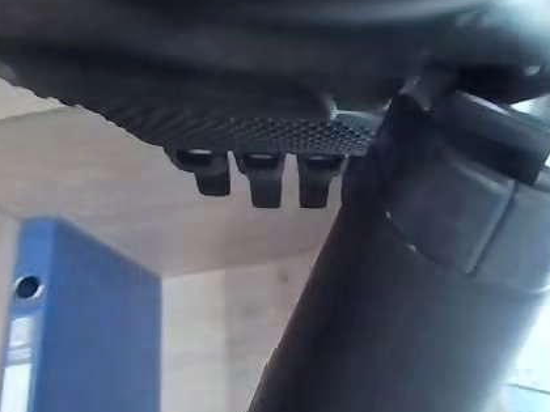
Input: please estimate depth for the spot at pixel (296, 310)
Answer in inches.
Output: 2.8 in.
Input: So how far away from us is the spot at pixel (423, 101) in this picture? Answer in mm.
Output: 62 mm.
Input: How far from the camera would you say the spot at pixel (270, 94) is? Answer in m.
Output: 0.068 m.
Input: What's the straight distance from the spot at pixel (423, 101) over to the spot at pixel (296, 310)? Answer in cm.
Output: 4.2 cm.
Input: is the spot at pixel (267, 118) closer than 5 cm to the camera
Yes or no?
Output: No.
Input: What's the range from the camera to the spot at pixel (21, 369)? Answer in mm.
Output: 374 mm.
